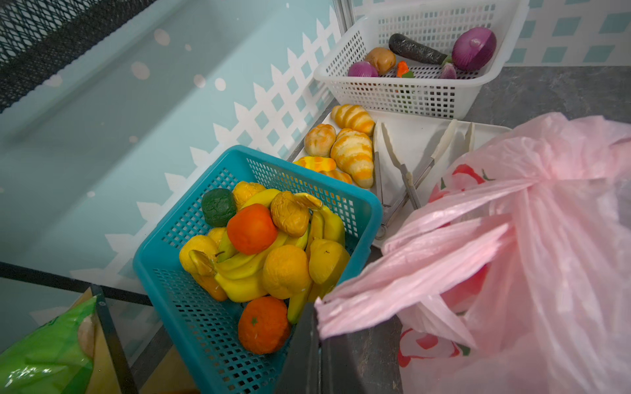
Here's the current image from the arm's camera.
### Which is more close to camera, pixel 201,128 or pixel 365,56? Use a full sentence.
Of pixel 201,128 and pixel 365,56, the camera is closer to pixel 201,128.

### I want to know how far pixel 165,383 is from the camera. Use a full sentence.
Looking through the camera, pixel 165,383 is about 0.337 metres away.

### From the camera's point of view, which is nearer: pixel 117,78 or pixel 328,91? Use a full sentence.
Between pixel 117,78 and pixel 328,91, the one more in the foreground is pixel 117,78.

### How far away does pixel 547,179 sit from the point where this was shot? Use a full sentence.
The distance between the lens and pixel 547,179 is 0.090 metres.

